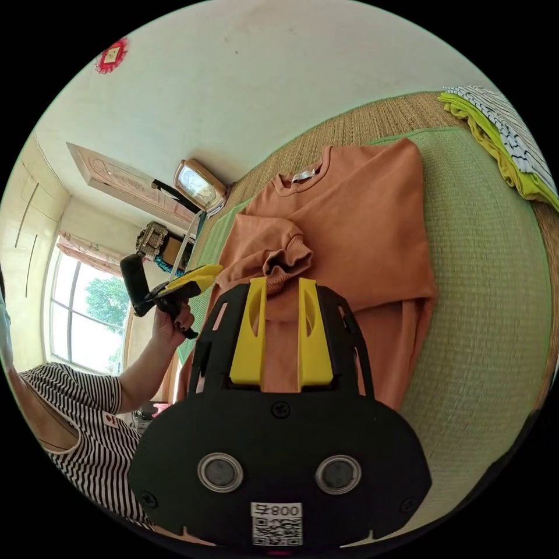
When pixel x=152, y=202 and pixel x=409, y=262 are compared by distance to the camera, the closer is pixel x=409, y=262.
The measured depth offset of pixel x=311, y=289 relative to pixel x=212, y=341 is 3.4 cm.
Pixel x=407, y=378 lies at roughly 11.7 cm from the camera.
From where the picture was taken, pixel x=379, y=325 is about 15.7 cm away.
